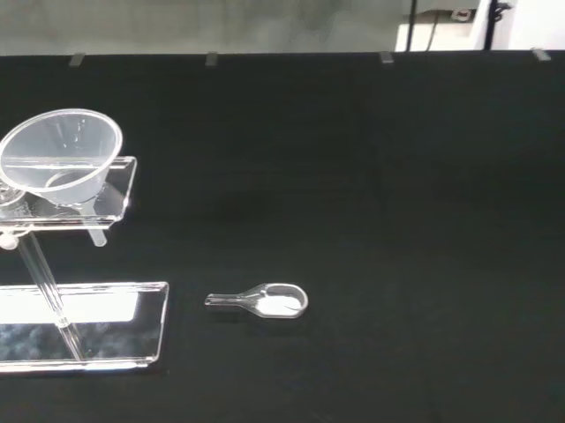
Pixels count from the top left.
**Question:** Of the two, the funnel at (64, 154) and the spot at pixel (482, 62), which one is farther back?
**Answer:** The spot at pixel (482, 62).

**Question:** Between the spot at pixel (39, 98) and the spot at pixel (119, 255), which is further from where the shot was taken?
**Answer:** The spot at pixel (39, 98).

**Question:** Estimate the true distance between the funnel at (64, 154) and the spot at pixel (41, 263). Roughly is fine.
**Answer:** About 111 mm.

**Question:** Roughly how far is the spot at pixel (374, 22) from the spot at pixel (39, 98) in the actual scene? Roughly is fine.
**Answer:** About 842 mm.

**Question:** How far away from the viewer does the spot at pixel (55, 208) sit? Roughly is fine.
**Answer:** About 409 mm.

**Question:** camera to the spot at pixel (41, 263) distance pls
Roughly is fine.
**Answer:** About 485 mm.

